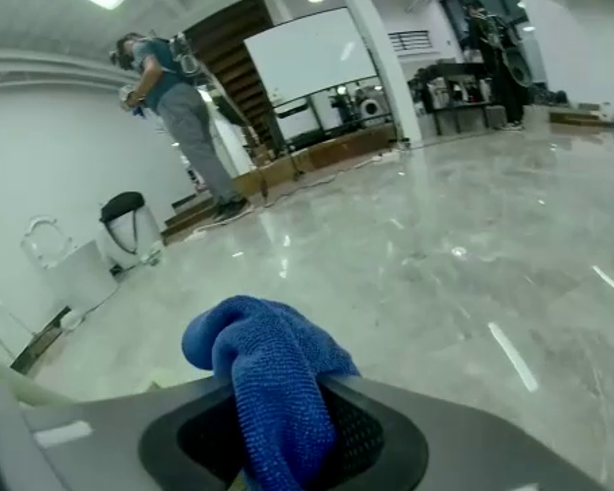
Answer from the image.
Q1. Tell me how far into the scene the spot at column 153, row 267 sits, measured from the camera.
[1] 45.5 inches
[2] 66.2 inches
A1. 1

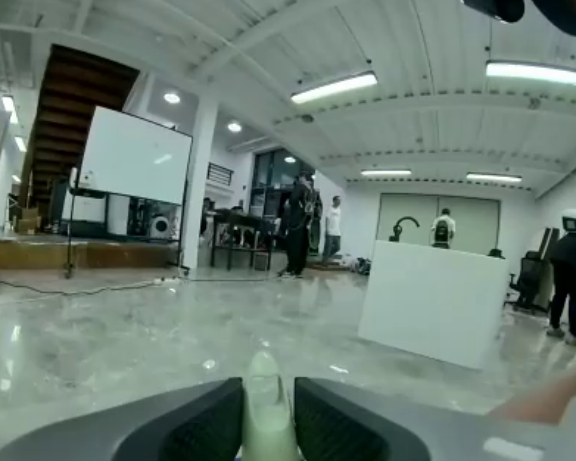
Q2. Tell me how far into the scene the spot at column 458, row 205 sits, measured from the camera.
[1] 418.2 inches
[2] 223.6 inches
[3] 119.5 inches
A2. 2

